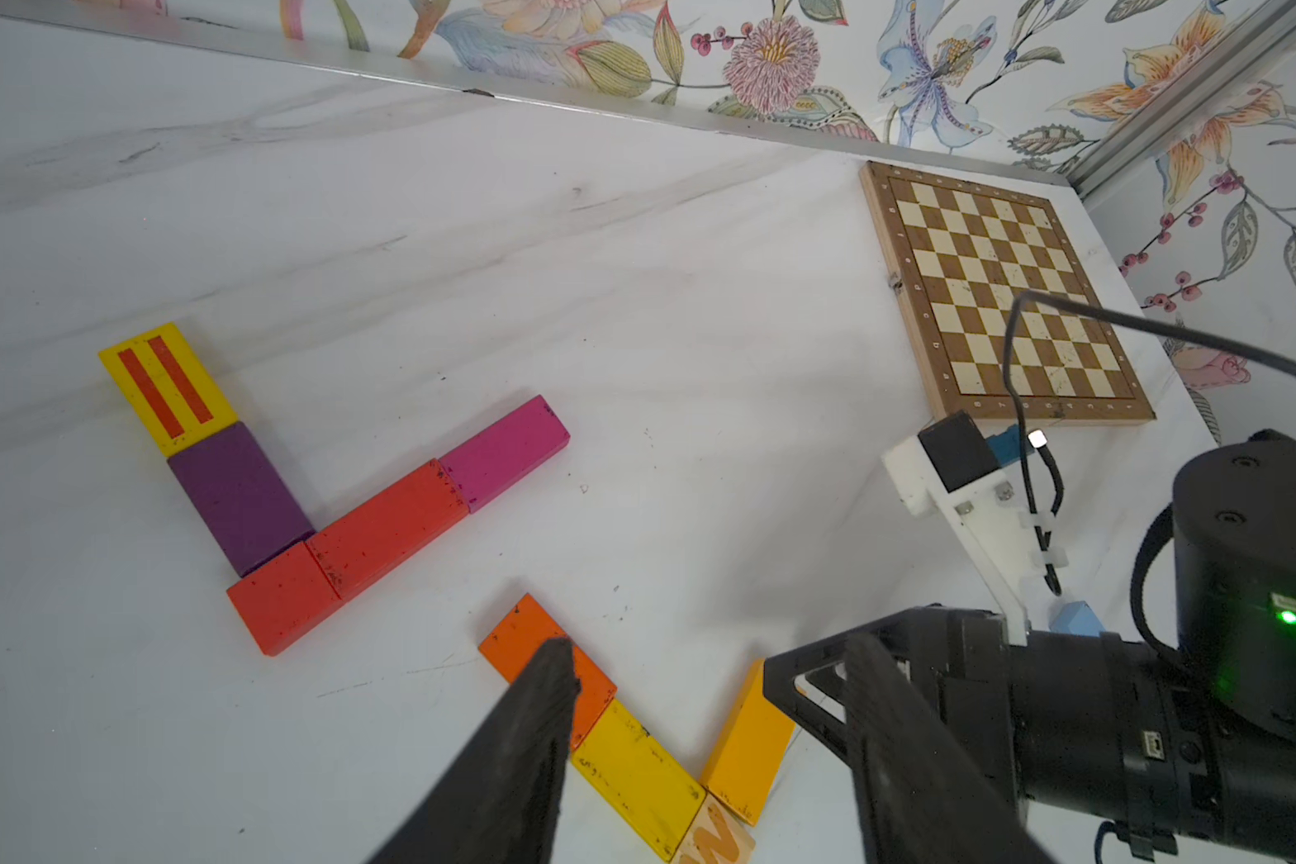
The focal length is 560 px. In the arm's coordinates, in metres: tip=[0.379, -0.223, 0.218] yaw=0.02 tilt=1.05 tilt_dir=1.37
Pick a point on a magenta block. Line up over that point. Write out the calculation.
Magenta block: at (504, 452)
Going straight down, the gripper lands at: (558, 696)
Error right in the picture ≈ -0.044 m
Error up in the picture ≈ 0.101 m
Picture right, in the arm's axes = (cos(yaw), sin(yaw)) = (cos(0.02), sin(0.02)) = (1.000, 0.020)
Picture up, in the arm's axes = (-sin(yaw), cos(yaw)) = (-0.020, 1.000)
Move = error right * picture right + error up * picture up = -0.044 * (1.000, 0.020) + 0.101 * (-0.020, 1.000) = (-0.046, 0.100) m
Target = tip + move = (0.379, -0.223) + (-0.046, 0.100) = (0.333, -0.123) m
Length of the move = sqrt((-0.046)^2 + 0.100^2) = 0.110 m
Lined up to begin with (within 0.02 m)? 0.110 >= 0.02, so no
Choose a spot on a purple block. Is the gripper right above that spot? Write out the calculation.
Purple block: at (239, 496)
Going straight down, the gripper lands at: (558, 696)
Error right in the picture ≈ -0.147 m
Error up in the picture ≈ 0.068 m
Picture right, in the arm's axes = (cos(yaw), sin(yaw)) = (cos(0.02), sin(0.02)) = (1.000, 0.020)
Picture up, in the arm's axes = (-sin(yaw), cos(yaw)) = (-0.020, 1.000)
Move = error right * picture right + error up * picture up = -0.147 * (1.000, 0.020) + 0.068 * (-0.020, 1.000) = (-0.148, 0.065) m
Target = tip + move = (0.379, -0.223) + (-0.148, 0.065) = (0.231, -0.158) m
Length of the move = sqrt((-0.148)^2 + 0.065^2) = 0.162 m
Lined up (within 0.02 m)? 0.162 >= 0.02, so no
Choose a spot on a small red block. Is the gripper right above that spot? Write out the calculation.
Small red block: at (282, 600)
Going straight down, the gripper lands at: (558, 696)
Error right in the picture ≈ -0.118 m
Error up in the picture ≈ 0.030 m
Picture right, in the arm's axes = (cos(yaw), sin(yaw)) = (cos(0.02), sin(0.02)) = (1.000, 0.020)
Picture up, in the arm's axes = (-sin(yaw), cos(yaw)) = (-0.020, 1.000)
Move = error right * picture right + error up * picture up = -0.118 * (1.000, 0.020) + 0.030 * (-0.020, 1.000) = (-0.119, 0.028) m
Target = tip + move = (0.379, -0.223) + (-0.119, 0.028) = (0.260, -0.195) m
Length of the move = sqrt((-0.119)^2 + 0.028^2) = 0.122 m
Lined up (within 0.02 m)? 0.122 >= 0.02, so no
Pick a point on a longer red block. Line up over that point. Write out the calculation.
Longer red block: at (388, 529)
Going straight down, the gripper lands at: (558, 696)
Error right in the picture ≈ -0.087 m
Error up in the picture ≈ 0.060 m
Picture right, in the arm's axes = (cos(yaw), sin(yaw)) = (cos(0.02), sin(0.02)) = (1.000, 0.020)
Picture up, in the arm's axes = (-sin(yaw), cos(yaw)) = (-0.020, 1.000)
Move = error right * picture right + error up * picture up = -0.087 * (1.000, 0.020) + 0.060 * (-0.020, 1.000) = (-0.088, 0.058) m
Target = tip + move = (0.379, -0.223) + (-0.088, 0.058) = (0.291, -0.165) m
Length of the move = sqrt((-0.088)^2 + 0.058^2) = 0.105 m
Lined up to begin with (within 0.02 m)? 0.105 >= 0.02, so no
